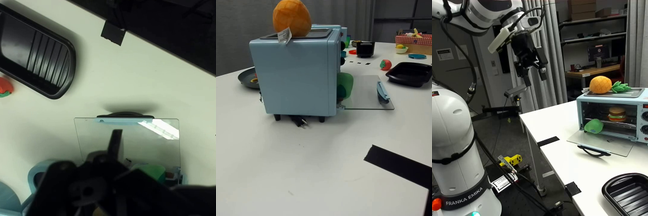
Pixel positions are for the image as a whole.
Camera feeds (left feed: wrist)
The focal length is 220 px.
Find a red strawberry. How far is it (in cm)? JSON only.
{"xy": [0, 87], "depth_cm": 56.3}
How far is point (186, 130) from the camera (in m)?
0.511
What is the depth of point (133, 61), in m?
0.486
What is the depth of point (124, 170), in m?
0.102
